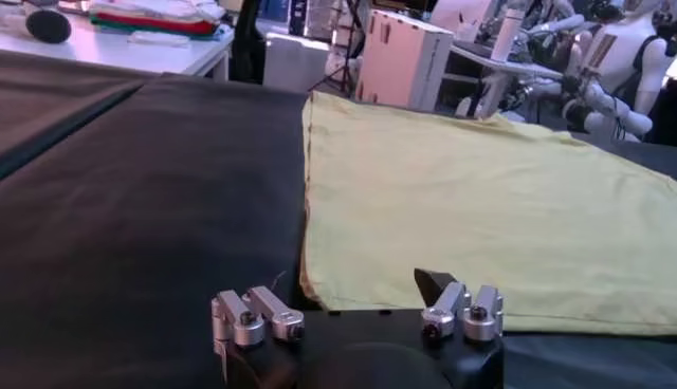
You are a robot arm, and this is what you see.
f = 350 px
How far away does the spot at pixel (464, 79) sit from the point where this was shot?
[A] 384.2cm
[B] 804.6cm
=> A
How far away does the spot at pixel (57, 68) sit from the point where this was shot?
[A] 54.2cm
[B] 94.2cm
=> A
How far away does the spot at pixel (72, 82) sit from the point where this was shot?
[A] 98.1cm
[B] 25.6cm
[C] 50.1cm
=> C
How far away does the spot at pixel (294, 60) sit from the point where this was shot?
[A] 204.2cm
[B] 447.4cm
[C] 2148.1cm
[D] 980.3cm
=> B
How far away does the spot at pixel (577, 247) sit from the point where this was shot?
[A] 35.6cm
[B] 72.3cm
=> A
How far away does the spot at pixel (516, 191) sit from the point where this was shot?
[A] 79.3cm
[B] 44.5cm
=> B
